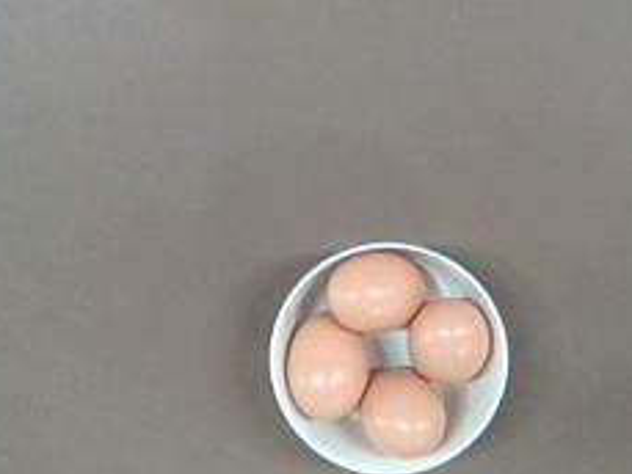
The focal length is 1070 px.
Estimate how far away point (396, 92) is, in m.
0.572
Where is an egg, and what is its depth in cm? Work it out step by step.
Pixel: (376, 287)
Opposite edges: (327, 292), (423, 292)
Span in pixels = 423 - 327 = 96 px
Physical span: about 4.9 cm
Depth = focal length * physical span / span in pixels = 1070 * 4.9 / 96 = 54.6 cm
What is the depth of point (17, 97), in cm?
57.7
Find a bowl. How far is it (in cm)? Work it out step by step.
Pixel: (473, 403)
Opposite edges: (269, 359), (506, 359)
Span in pixels = 506 - 269 = 237 px
Physical span: about 12.3 cm
Depth = focal length * physical span / span in pixels = 1070 * 12.3 / 237 = 55.5 cm
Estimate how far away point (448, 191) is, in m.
0.574
